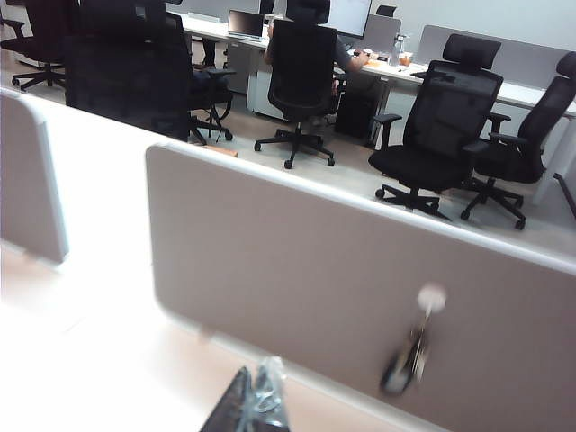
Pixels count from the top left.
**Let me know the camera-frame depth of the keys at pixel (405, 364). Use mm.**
542 mm.

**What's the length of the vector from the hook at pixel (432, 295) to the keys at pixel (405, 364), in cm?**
11.8 cm.

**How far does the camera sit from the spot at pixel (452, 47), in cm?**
267.1 cm.

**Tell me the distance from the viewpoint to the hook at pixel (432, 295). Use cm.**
48.5 cm.

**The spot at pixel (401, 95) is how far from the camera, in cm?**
362.2 cm.

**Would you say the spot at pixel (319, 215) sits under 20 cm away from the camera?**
No.

